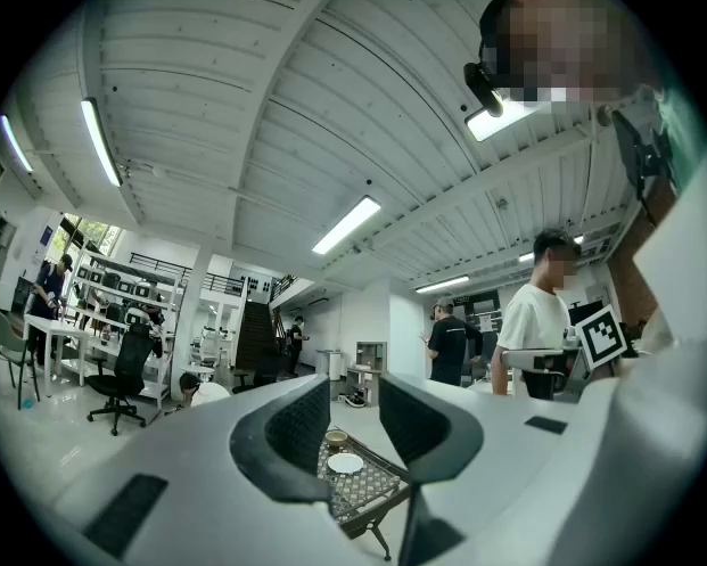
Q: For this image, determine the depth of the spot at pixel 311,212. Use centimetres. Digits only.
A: 225.8
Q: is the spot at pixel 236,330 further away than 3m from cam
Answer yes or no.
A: Yes.
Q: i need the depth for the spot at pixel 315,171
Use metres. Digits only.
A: 1.654
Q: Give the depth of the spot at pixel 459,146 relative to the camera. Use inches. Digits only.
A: 49.0
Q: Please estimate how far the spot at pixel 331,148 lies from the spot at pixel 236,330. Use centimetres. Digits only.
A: 479.2
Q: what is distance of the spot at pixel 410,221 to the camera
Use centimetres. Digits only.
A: 215.3
